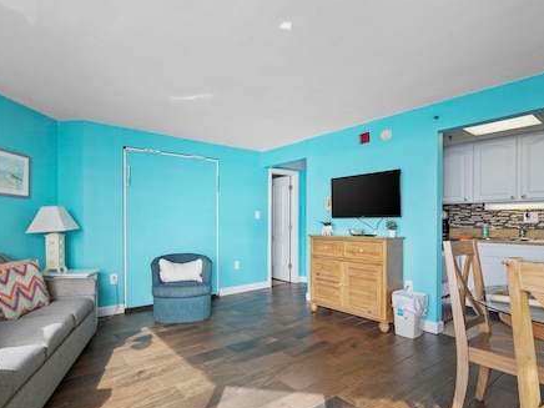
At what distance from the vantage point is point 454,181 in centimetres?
480

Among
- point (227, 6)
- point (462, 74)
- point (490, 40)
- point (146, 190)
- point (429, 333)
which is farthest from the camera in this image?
point (146, 190)

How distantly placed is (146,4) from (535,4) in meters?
2.13

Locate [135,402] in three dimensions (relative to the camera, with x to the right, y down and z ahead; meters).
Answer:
(-0.86, 1.25, 1.84)

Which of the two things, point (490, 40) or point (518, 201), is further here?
point (518, 201)

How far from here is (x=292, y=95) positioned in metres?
3.05

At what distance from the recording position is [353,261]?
358cm

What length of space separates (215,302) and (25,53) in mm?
3349

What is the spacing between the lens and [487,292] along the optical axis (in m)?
2.11

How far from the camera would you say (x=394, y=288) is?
11.3 ft

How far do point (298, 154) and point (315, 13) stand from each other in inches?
112

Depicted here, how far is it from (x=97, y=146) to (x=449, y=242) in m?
3.56

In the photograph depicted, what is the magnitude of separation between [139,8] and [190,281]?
2666mm

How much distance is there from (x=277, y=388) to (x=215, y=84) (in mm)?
2397

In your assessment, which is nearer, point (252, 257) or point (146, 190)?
point (146, 190)

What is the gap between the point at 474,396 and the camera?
2.16 meters

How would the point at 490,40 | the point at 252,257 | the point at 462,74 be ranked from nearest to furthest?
the point at 490,40
the point at 462,74
the point at 252,257

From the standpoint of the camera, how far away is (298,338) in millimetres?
2998

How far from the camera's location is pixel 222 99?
3044 mm

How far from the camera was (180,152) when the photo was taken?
427cm

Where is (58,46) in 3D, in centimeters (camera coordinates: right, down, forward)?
(-144, -105, 204)

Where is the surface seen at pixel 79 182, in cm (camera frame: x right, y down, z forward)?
(-222, -24, 343)

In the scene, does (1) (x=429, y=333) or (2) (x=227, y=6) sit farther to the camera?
(1) (x=429, y=333)
